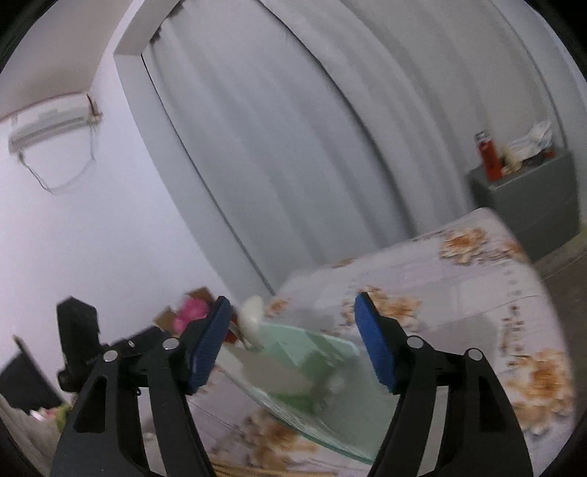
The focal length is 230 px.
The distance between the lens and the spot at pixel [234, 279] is 1.31 meters.
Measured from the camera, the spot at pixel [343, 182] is 1.00 meters away.
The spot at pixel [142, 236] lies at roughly 1.42 meters from the camera.
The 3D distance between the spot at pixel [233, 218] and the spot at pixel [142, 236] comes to 0.76 meters.
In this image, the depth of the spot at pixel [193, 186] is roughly 1.27 meters.
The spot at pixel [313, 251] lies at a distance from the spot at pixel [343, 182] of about 0.42 meters.
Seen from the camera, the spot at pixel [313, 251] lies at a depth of 1.24 meters.
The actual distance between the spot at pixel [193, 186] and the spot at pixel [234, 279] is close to 0.62 meters.
